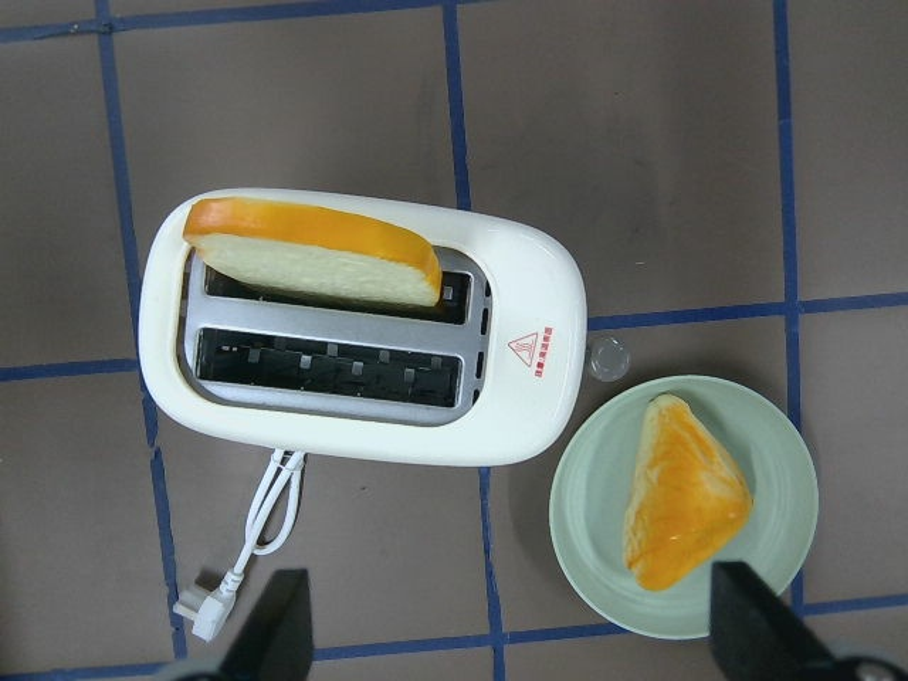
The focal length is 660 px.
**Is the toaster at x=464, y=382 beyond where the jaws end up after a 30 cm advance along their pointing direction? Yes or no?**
no

